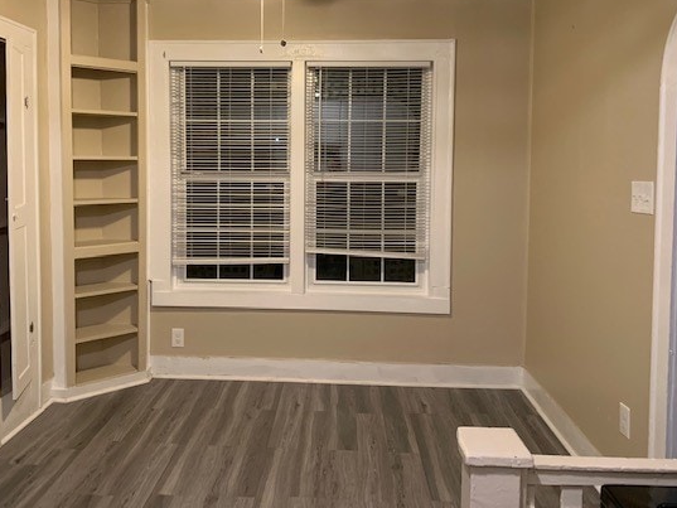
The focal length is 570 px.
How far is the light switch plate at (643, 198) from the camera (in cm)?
238.5
